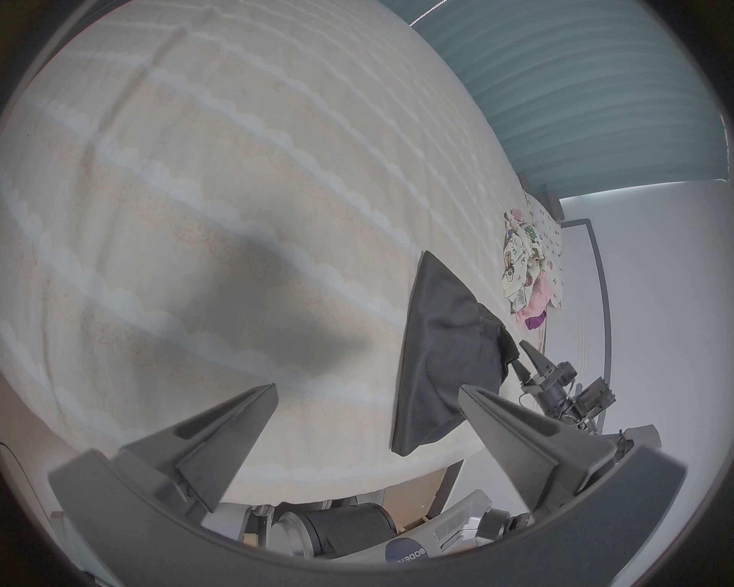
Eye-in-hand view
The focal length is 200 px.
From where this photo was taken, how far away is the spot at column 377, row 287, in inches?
~6.9 inches
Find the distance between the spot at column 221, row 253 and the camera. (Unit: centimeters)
~10.1 centimeters
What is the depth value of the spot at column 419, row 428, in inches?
~7.4 inches
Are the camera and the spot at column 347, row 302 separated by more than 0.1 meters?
Yes
